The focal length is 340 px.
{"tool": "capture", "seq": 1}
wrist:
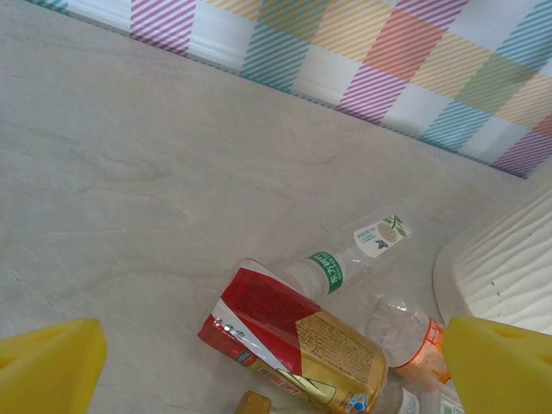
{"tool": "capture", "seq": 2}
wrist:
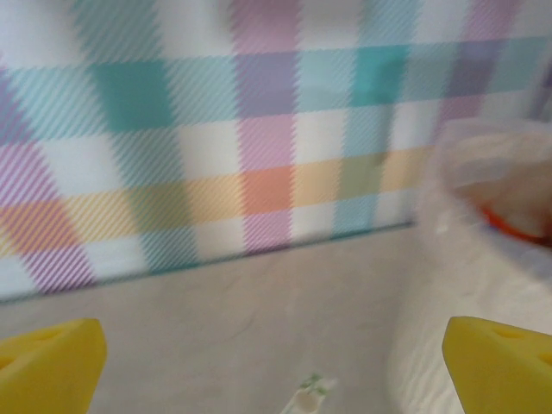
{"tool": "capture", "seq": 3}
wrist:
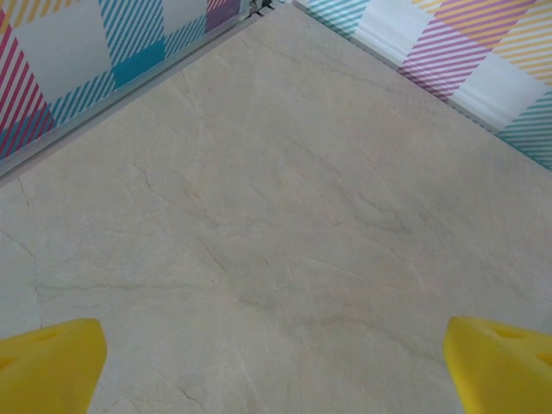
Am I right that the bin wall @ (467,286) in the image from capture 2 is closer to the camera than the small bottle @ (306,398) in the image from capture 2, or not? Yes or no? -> Yes
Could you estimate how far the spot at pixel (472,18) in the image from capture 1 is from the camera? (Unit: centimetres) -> 47.0
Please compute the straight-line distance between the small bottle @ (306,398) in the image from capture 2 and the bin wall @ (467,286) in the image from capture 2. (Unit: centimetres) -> 22.8
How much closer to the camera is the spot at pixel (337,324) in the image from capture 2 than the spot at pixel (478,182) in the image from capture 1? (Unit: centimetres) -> 9.0
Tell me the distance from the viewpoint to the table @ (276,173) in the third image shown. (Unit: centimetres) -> 36.3
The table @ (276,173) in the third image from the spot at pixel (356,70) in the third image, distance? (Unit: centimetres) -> 22.7
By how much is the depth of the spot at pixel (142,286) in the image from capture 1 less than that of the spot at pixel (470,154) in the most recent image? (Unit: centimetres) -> 15.6
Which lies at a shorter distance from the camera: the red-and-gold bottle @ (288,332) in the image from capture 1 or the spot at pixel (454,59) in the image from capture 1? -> red-and-gold bottle @ (288,332) in the image from capture 1
